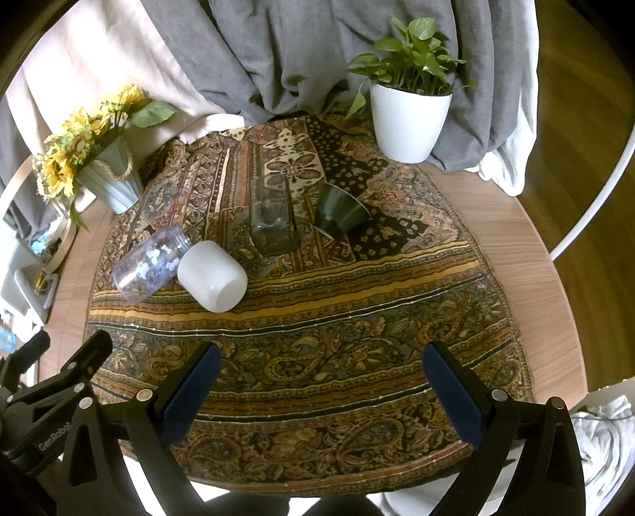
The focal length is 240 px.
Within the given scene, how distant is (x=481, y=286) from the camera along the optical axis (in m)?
0.270

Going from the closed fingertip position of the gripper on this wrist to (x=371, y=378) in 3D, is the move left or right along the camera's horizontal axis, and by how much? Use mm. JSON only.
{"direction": "right", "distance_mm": 51}

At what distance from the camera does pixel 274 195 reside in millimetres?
288

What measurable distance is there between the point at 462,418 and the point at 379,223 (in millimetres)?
297

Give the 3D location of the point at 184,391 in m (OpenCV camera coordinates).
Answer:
(-0.049, 0.043, 0.071)

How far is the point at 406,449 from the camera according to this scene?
18.7cm

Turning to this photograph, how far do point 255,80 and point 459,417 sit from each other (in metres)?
0.548

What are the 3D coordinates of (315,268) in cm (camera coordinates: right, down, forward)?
(-0.7, -0.4, 30.3)

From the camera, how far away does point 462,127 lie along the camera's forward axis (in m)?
0.325

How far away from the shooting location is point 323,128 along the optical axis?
47.5cm

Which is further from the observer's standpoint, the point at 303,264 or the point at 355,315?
the point at 303,264

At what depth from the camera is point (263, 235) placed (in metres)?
0.272

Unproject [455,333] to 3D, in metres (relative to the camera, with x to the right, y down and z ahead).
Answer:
(0.156, 0.072, 0.245)

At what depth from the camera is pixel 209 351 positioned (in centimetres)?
9.4

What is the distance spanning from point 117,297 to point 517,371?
591mm

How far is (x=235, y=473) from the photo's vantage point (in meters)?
0.182

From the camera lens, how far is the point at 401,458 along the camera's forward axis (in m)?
0.183

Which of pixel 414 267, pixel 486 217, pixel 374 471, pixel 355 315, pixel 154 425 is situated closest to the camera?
pixel 154 425

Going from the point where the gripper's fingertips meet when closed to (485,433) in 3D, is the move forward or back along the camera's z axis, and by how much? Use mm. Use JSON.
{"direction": "back", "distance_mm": 81}

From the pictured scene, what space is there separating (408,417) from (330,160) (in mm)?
418

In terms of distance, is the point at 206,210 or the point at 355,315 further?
the point at 206,210

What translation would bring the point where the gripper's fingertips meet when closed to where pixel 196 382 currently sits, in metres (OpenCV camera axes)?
(-0.050, 0.007, -0.050)

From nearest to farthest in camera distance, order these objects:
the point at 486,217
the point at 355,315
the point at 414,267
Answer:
1. the point at 355,315
2. the point at 414,267
3. the point at 486,217

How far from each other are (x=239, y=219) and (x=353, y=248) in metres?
0.179

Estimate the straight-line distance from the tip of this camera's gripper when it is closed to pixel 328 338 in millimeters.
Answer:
133

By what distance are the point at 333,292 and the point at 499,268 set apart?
0.242 m

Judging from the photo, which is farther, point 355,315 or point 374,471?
point 355,315
